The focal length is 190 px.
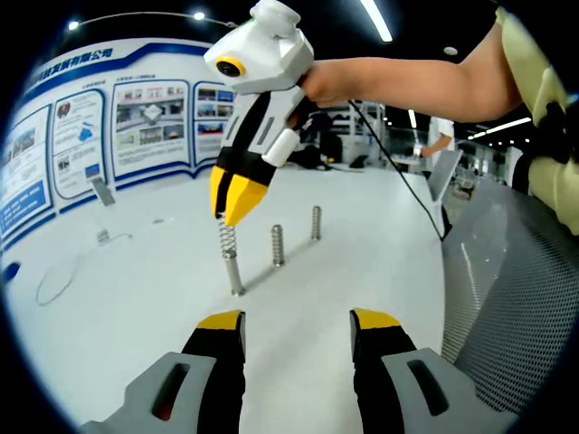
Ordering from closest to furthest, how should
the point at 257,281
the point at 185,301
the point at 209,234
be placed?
the point at 185,301, the point at 257,281, the point at 209,234

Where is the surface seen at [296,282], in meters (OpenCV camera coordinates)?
(0.003, 0.075, 0.230)

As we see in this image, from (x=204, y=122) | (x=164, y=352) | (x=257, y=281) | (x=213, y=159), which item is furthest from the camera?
(x=213, y=159)

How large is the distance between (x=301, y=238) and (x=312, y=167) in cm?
100.7

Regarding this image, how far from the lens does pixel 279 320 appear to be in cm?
17.4

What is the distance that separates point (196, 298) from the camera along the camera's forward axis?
19.3cm

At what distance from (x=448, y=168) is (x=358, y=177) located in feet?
1.85

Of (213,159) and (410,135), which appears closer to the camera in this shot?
(213,159)

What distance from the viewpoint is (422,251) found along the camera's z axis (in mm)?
282

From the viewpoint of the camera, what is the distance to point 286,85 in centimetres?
12.2

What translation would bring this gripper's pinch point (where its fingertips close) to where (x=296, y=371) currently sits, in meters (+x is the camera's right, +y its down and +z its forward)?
(-0.002, 0.062, 0.006)

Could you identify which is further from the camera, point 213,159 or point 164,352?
point 213,159

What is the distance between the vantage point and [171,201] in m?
0.60

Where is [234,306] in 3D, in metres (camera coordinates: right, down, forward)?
(-0.065, 0.092, 0.189)

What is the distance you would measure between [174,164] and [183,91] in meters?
0.87

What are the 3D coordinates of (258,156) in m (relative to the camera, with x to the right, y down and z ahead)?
(-0.027, -0.050, 0.139)

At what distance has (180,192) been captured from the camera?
72.5cm

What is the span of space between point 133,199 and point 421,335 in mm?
1047

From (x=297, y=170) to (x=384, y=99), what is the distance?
102.5 cm

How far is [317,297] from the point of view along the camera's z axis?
0.20 metres

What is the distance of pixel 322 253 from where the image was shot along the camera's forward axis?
0.29 meters

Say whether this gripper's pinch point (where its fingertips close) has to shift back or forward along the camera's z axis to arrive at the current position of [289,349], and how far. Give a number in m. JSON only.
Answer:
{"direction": "forward", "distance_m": 0.026}

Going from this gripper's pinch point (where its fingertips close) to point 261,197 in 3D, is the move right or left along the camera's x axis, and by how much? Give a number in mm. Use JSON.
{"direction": "left", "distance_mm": 31}

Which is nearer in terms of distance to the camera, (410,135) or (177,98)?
(177,98)

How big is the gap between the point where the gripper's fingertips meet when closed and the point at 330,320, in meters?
0.08

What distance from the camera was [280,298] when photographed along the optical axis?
20.3 cm

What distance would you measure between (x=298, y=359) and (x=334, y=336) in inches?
1.63
